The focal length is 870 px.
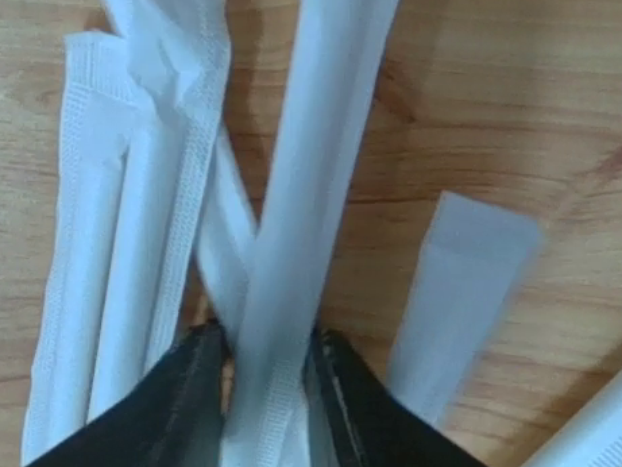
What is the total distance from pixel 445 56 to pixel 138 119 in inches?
1.85

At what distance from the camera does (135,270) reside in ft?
0.46

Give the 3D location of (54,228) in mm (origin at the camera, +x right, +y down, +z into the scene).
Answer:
(-43, -1, 144)

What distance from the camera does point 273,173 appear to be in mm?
135

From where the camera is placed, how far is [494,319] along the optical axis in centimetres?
14.8

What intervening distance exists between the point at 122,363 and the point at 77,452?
0.190 ft

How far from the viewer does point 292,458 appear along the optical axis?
0.16 meters

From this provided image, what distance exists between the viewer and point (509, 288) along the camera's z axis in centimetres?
14.5

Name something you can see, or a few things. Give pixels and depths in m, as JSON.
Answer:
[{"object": "wrapped straw", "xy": [337, 46], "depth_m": 0.125}]

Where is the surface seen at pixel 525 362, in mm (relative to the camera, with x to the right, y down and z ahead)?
(37, 22, 151)

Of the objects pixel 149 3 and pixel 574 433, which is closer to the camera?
pixel 149 3

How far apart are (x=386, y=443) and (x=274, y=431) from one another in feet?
0.21

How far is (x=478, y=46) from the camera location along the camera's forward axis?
0.13 metres

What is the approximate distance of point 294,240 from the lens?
0.14 metres

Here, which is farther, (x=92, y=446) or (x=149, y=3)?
(x=149, y=3)

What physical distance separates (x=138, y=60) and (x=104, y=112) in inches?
0.41

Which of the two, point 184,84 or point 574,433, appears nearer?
point 184,84

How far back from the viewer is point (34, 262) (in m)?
0.15
